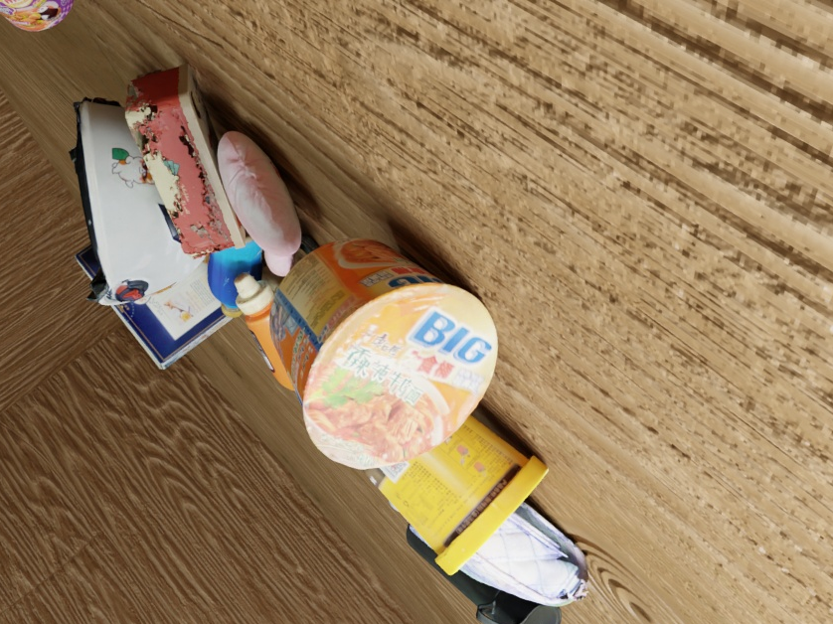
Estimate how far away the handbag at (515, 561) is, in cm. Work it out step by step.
Edges: (493, 531), (578, 600)
Actual size ≈ 10.7 cm
Size in pixels = √((578 − 493)² + (600 − 531)²) = 109 px
Focal length ≈ 910 px
Depth = focal length × actual size ÷ size in pixels = 910 × 10.7 ÷ 109 = 89.3 cm
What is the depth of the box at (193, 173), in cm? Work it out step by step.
Edges: (150, 72), (216, 251)
Actual size ≈ 18.2 cm
Size in pixels = √((216 − 150)² + (251 − 72)²) = 191 px
Depth = focal length × actual size ÷ size in pixels = 910 × 18.2 ÷ 191 = 86.7 cm
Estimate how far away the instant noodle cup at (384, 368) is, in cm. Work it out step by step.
Edges: (368, 238), (368, 470)
Actual size ≈ 16.9 cm
Size in pixels = 470 − 238 = 232 px
Depth = focal length × actual size ÷ size in pixels = 910 × 16.9 ÷ 232 = 66.3 cm
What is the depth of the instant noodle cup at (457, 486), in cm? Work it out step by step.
Edges: (537, 458), (434, 561)
Actual size ≈ 12.0 cm
Size in pixels = √((537 − 434)² + (561 − 458)²) = 146 px
Depth = focal length × actual size ÷ size in pixels = 910 × 12.0 ÷ 146 = 74.8 cm
